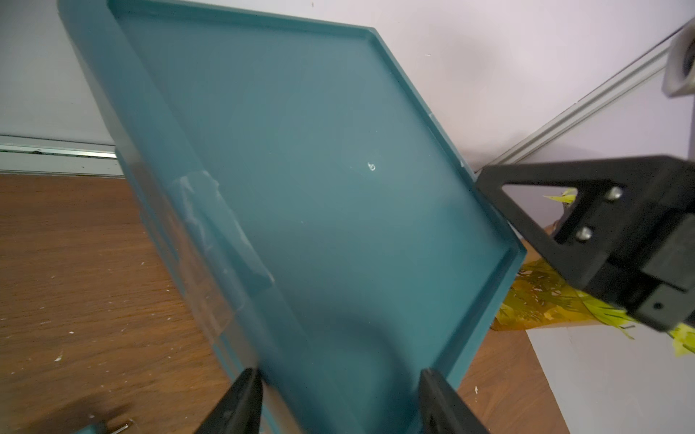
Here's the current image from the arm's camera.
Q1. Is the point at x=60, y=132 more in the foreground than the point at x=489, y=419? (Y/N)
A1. Y

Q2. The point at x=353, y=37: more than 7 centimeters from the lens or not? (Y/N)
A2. Y

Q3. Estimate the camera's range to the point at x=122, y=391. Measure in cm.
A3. ~20.7 centimeters

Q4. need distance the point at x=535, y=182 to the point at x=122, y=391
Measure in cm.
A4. ~34.5 centimeters

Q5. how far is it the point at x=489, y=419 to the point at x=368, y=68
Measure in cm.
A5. ~49.4 centimeters

